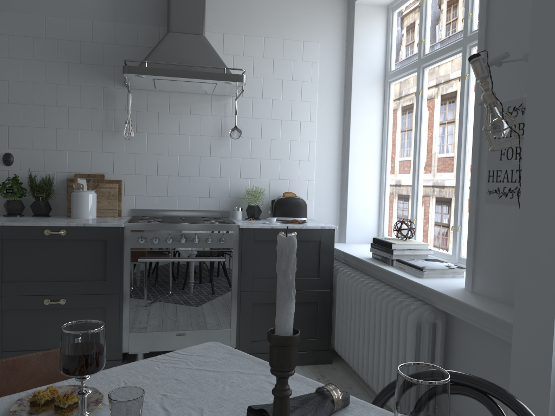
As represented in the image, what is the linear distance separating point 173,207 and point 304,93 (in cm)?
145

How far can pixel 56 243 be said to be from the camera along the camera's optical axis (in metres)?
3.14

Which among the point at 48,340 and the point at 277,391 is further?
the point at 48,340

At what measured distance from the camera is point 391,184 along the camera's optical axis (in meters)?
4.06

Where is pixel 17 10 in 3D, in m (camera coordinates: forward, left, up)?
(3.56, 1.93, 1.47)

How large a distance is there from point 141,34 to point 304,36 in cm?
133

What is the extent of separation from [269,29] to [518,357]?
3.17 meters

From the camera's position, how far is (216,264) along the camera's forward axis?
3.37 meters

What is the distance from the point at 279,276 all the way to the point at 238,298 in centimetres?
284

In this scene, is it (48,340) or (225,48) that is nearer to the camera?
(48,340)

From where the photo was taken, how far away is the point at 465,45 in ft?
9.82

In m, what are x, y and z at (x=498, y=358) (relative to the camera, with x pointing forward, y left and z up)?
(2.17, -1.00, -0.68)

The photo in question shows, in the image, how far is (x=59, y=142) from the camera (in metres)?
3.67

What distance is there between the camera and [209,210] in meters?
3.94

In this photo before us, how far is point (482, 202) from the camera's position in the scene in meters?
2.30

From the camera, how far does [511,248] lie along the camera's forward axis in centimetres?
210

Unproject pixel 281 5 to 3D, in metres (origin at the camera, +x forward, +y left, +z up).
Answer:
(3.98, -0.03, 1.68)

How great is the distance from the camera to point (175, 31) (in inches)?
138

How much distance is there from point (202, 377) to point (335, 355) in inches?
108

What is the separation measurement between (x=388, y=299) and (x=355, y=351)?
59cm

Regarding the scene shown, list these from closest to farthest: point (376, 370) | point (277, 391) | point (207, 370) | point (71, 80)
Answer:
1. point (277, 391)
2. point (207, 370)
3. point (376, 370)
4. point (71, 80)

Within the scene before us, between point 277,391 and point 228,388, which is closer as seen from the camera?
point 277,391

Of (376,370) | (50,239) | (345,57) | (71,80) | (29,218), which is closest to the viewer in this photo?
(376,370)
